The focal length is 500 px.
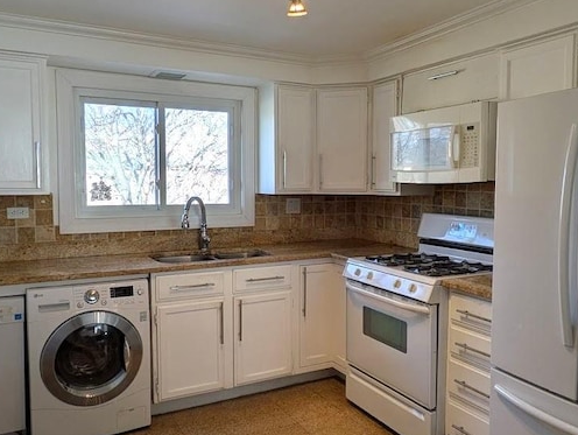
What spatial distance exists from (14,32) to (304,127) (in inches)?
75.7

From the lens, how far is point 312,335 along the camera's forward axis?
3524 millimetres

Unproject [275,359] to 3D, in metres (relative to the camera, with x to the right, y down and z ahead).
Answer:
(-0.09, 0.97, 3.39)

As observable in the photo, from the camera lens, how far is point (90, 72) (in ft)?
11.0

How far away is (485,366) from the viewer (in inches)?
92.2

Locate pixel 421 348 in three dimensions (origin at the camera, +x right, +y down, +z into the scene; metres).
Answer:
(0.70, 0.69, 2.61)

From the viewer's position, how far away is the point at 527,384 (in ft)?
6.04

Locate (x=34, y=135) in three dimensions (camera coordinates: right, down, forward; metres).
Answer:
(-1.47, -0.47, 2.92)

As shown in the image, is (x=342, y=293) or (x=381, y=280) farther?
(x=342, y=293)

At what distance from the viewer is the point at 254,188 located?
394 centimetres

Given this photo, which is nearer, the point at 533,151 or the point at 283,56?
the point at 533,151

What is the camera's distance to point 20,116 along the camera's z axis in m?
2.89

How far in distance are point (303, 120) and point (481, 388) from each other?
7.30ft

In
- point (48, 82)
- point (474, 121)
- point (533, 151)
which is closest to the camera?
point (533, 151)

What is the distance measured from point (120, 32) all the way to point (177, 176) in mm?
1075

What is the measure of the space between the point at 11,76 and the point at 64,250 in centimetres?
112

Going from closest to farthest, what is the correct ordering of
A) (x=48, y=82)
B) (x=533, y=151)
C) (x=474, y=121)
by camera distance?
(x=533, y=151) < (x=474, y=121) < (x=48, y=82)

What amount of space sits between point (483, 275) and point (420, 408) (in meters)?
0.78

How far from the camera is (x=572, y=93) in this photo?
165 centimetres

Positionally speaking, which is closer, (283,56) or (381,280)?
(381,280)

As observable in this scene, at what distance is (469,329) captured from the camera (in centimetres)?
243

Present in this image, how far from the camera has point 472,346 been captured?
2.40 m

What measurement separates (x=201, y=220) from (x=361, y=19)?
1818 millimetres
